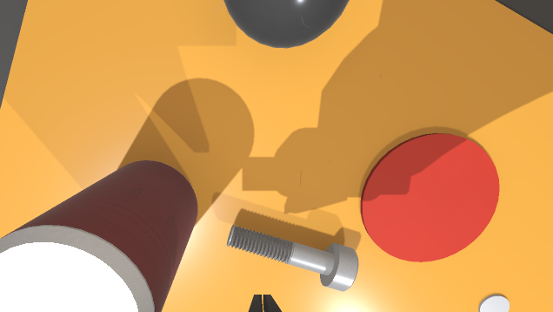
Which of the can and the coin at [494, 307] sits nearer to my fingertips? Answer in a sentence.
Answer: If you compare the can and the coin at [494, 307], the one nearest the gripper jaws is the can.
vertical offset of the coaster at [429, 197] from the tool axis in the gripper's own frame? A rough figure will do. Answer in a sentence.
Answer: From the hand camera's perspective, the coaster at [429, 197] is offset from the gripper centerline by 4 cm up.
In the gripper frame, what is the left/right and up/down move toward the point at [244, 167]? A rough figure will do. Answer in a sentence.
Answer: The end effector points straight at the point at [244, 167] after shifting 1 cm to the left and 6 cm up.
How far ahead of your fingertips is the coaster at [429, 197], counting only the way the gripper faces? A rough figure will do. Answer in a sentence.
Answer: The forward distance from the fingertips along the gripper's pointing direction to the coaster at [429, 197] is 6 cm.
